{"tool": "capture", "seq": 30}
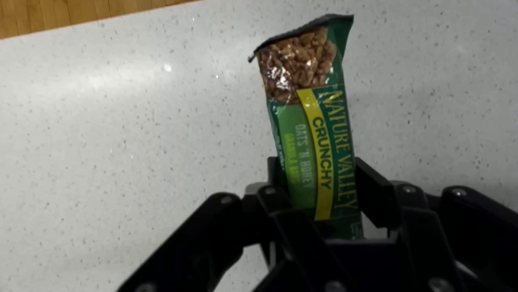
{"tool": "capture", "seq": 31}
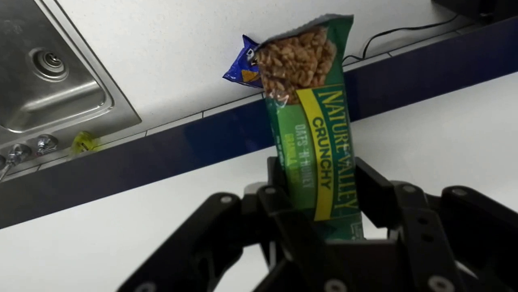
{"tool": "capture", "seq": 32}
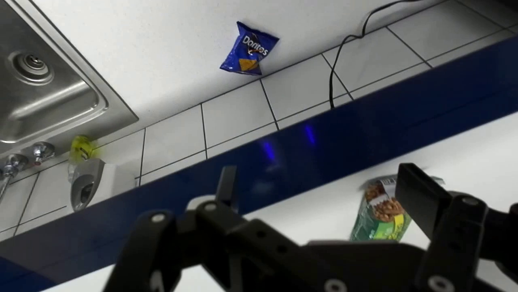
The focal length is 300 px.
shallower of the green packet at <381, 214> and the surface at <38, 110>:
green packet at <381, 214>
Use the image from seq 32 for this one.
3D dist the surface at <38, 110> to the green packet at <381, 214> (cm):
109.0
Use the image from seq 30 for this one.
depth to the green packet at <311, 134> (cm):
14.3
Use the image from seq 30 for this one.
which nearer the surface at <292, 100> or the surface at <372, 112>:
surface at <292, 100>
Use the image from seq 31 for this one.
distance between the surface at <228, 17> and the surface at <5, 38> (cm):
67.1
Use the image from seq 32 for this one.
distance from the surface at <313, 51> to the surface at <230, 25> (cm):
26.4
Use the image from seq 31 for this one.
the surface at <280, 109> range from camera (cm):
14.3
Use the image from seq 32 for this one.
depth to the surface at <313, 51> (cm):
89.1
